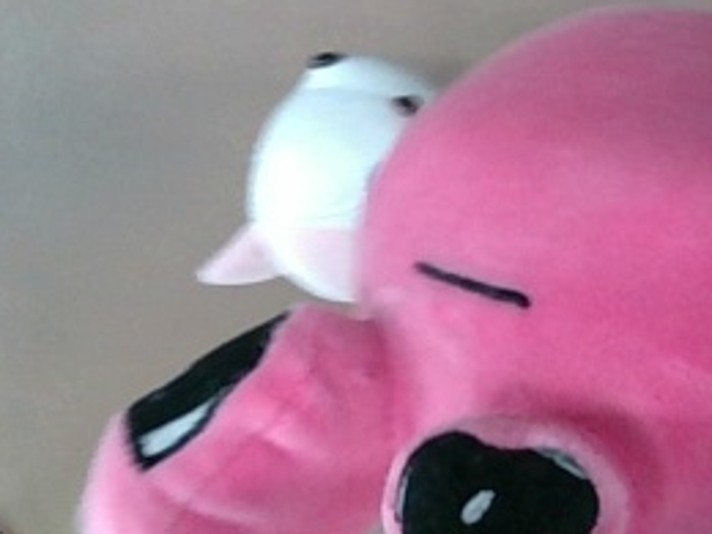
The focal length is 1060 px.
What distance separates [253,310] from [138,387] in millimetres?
174

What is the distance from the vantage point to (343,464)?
175 millimetres

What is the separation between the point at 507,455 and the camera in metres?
0.15

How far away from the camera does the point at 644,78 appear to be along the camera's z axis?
0.598ft

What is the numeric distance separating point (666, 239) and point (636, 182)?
1.1 centimetres

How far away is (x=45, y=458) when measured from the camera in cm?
103.6

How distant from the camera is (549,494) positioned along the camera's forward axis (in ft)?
0.46

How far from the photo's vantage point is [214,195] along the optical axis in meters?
0.77

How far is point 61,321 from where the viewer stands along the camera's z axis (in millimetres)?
956

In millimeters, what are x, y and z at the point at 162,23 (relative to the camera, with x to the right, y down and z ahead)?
(-130, -169, 765)

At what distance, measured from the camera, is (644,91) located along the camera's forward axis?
0.588 feet

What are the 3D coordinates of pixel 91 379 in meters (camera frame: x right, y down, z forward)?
(-0.217, 0.094, 0.946)

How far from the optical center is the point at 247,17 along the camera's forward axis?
27.72 inches

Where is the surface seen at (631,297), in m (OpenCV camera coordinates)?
(0.044, 0.005, 0.164)

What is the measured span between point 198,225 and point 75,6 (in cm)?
19.1

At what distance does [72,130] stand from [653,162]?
756 millimetres
